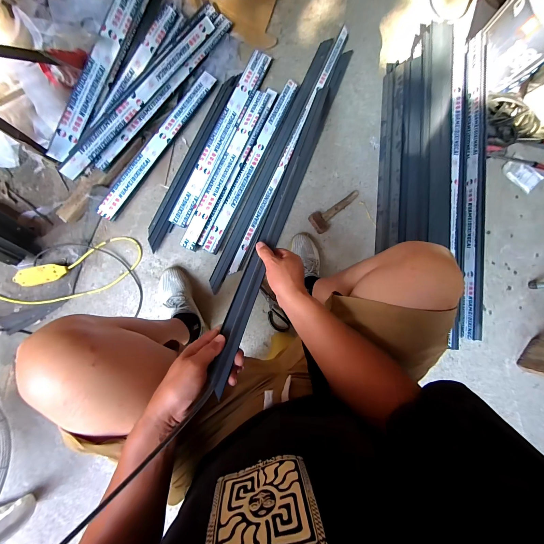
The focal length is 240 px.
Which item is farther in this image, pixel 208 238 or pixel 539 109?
pixel 539 109

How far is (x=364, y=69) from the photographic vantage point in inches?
39.82

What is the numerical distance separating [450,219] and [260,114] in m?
0.815

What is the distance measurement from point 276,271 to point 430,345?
0.283 meters

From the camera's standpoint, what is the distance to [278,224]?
0.908m

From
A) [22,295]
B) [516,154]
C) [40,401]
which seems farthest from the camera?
[516,154]

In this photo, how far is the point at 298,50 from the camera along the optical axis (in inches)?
39.27

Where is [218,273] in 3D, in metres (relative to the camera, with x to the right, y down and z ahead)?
(-0.195, 0.007, 0.880)

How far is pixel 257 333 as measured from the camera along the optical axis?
0.882m

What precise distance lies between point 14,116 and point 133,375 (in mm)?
1123

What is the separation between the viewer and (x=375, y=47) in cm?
103.6

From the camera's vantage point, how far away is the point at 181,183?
2.864 feet

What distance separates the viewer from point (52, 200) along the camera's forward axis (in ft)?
2.821

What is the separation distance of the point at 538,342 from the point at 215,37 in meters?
1.745

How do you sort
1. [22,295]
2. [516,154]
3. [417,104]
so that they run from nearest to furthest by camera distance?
[22,295] → [417,104] → [516,154]

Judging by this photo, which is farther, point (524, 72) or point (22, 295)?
point (524, 72)

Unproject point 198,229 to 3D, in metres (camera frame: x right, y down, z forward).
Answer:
(-0.262, -0.151, 0.862)

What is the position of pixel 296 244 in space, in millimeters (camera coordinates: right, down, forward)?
(90, -100, 870)

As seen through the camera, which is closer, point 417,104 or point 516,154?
point 417,104

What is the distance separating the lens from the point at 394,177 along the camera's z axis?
2.961ft

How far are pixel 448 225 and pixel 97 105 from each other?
4.272 feet

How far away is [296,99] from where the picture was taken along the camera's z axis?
95.5 cm

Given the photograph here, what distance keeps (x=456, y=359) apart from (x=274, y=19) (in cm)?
158.6
